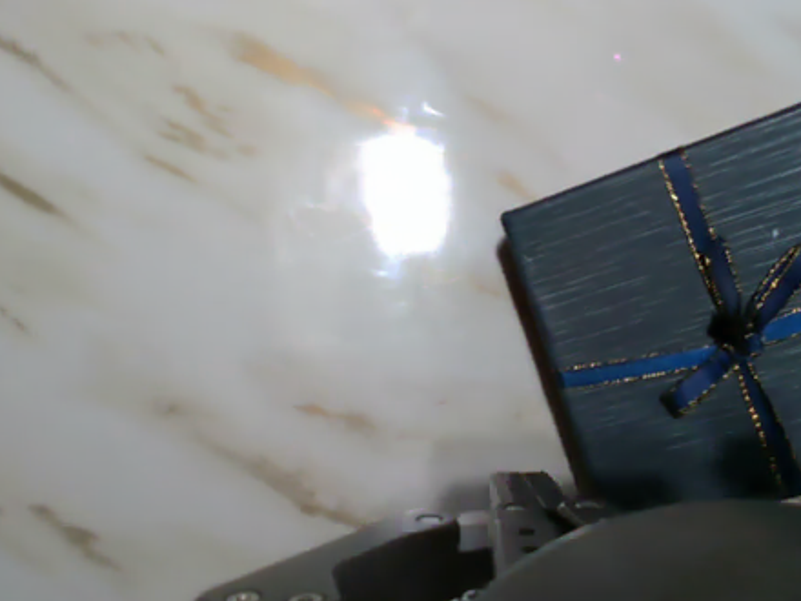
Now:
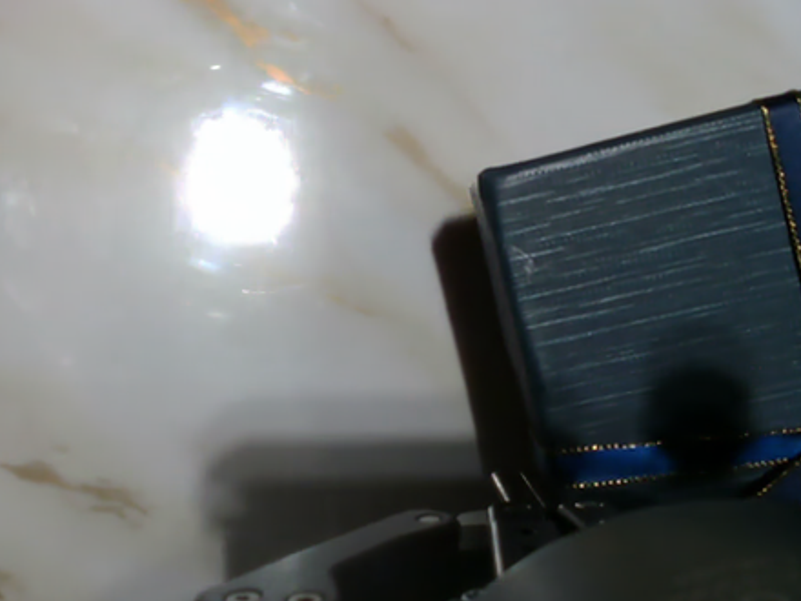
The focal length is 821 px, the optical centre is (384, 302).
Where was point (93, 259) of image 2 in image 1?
[328, 280]
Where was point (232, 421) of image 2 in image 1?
[420, 369]
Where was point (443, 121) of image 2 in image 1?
[532, 164]
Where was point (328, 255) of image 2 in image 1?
[467, 260]
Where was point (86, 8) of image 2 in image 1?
[307, 133]
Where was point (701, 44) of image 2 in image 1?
[708, 83]
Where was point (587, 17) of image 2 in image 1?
[622, 79]
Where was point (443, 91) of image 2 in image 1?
[529, 145]
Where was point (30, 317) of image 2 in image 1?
[297, 318]
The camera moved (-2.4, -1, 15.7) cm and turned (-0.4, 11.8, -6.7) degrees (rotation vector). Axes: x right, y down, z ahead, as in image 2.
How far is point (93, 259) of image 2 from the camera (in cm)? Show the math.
In image 1: (328, 280)
Lens distortion: small
Corrected for the turn = (328, 280) rotated by (0.4, -11.8, 6.7) degrees = (157, 257)
Disparity in x = 157 − 93 = 64 px
Pixels from centre = 157 − 384 = -227 px
Depth = (focal length × move right − pixels from centre × move ahead) ÷ disparity = (821 × (-2.4) − (-227) × 15.7) ÷ 64 = (-1970.4 − (-3563.9)) ÷ 64 = 1593.5 ÷ 64 = 24.9 cm
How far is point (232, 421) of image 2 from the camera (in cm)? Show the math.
In image 1: (420, 369)
Lens distortion: small
Corrected for the turn = (420, 369) rotated by (0.4, -11.8, 6.7) degrees = (242, 358)
Disparity in y = 358 − 421 = -63 px
Pixels from centre = 358 − 302 = 56 px
Depth = (focal length × move down − pixels from centre × move ahead) ÷ disparity = (821 × (-1) − 56 × 15.7) ÷ (-63) = (-821 − 879.2) ÷ (-63) = -1700.2 ÷ (-63) = 27.0 cm
